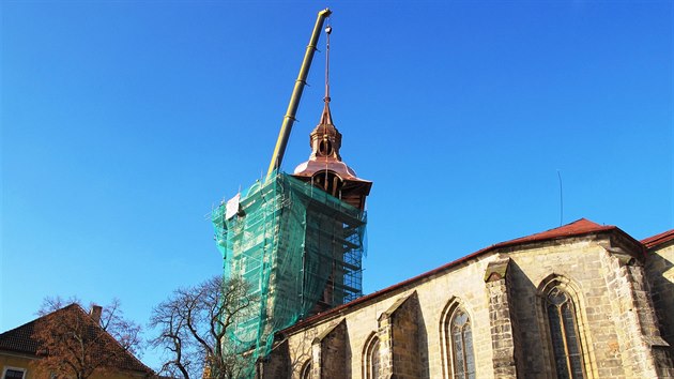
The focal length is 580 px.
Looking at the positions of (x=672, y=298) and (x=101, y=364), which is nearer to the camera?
(x=672, y=298)

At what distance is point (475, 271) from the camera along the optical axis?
61.7ft

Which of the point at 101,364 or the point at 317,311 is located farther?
the point at 317,311

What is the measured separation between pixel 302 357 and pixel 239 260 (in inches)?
364

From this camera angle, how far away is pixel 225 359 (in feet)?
78.1

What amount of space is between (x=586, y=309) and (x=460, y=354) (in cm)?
414

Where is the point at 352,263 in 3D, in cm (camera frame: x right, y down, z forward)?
(90, 431, 3381)

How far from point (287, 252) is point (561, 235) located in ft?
51.6

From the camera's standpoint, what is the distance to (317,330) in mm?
24875

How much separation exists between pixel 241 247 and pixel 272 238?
3073 mm

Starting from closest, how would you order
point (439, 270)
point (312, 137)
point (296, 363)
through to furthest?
point (439, 270) < point (296, 363) < point (312, 137)

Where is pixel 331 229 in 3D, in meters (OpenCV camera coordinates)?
(-0.34, 2.32, 33.66)

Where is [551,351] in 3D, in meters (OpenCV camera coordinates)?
(6.14, 4.64, 16.67)

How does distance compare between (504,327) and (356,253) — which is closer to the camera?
(504,327)

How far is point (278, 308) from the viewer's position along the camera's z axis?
28.4 meters

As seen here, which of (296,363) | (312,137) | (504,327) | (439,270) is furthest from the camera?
(312,137)

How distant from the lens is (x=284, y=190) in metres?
31.5

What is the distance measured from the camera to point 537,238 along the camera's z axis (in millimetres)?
17984

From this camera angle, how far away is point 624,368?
1542 centimetres

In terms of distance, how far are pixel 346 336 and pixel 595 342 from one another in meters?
9.85

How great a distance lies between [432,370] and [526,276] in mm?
4378

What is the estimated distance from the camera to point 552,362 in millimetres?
16531

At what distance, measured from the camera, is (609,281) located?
16516 mm
